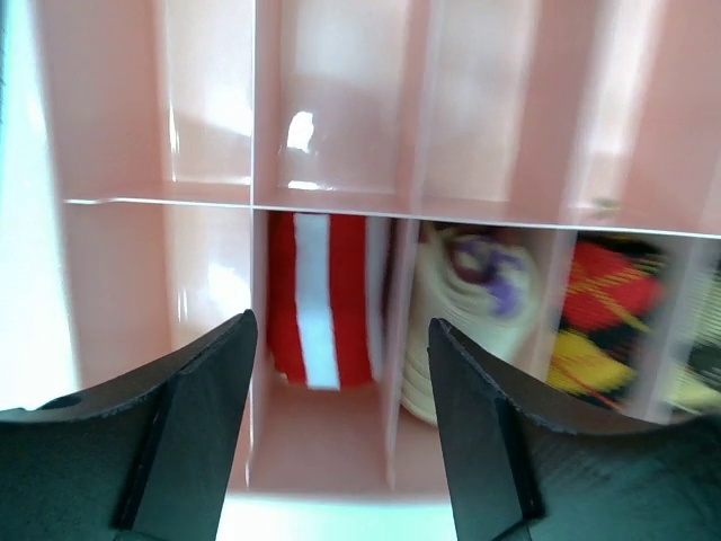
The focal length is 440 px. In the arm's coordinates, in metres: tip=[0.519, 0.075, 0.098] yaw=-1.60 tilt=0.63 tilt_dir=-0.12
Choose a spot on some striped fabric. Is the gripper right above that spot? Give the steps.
Striped fabric: at (327, 258)
Where the gripper would land: (339, 300)
Offset right in the image ≈ -0.005 m
Offset up in the image ≈ 0.017 m
Image right, in the arm's axes = (cos(yaw), sin(yaw)) = (cos(-1.60), sin(-1.60)) = (-0.029, -1.000)
Image up, in the arm's axes = (-sin(yaw), cos(yaw)) = (1.000, -0.029)
Move = offset right * image right + offset up * image up = -0.005 * (-0.029, -1.000) + 0.017 * (1.000, -0.029) = (0.017, 0.005) m
Goal = tip + move = (0.519, 0.075) + (0.017, 0.005) = (0.536, 0.080) m
Length of the move = sqrt(0.017^2 + 0.005^2) = 0.018 m
Lined up (within 0.02 m)? 0.018 < 0.02, so yes
